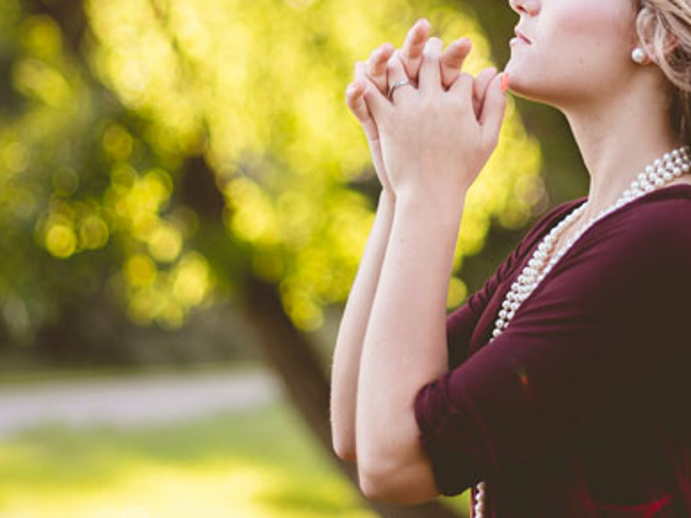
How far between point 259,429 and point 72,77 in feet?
36.4

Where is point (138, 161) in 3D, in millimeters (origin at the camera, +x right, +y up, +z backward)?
(-1044, 495, -6019)

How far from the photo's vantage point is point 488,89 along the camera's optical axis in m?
1.57

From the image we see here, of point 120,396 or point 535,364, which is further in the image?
point 120,396

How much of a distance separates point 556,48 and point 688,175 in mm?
244

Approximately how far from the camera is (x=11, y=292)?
5.92 metres

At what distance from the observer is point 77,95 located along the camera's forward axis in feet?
19.7

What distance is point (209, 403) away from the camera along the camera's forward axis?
1987 centimetres

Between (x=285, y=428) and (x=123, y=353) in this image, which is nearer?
(x=285, y=428)

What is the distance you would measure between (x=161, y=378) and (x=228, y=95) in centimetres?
1670

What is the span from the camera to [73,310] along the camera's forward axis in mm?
24406

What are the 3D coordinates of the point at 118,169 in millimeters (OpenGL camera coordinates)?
(-1128, 444, -5947)

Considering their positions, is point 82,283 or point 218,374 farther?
point 218,374

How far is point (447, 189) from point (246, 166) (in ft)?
21.9

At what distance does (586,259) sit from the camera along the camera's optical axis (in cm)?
140

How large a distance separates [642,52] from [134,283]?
5.32 metres

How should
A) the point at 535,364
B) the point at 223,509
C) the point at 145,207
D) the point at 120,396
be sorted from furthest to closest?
the point at 120,396 → the point at 223,509 → the point at 145,207 → the point at 535,364

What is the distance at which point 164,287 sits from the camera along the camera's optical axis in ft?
22.7

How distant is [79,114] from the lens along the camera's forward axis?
19.3 feet

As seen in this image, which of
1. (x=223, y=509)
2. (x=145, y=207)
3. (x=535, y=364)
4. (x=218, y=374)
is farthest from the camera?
(x=218, y=374)

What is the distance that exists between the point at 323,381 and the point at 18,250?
5.93ft

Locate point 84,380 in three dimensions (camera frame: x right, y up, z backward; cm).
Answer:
(-505, -234, -2333)

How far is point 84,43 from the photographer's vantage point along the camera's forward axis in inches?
251
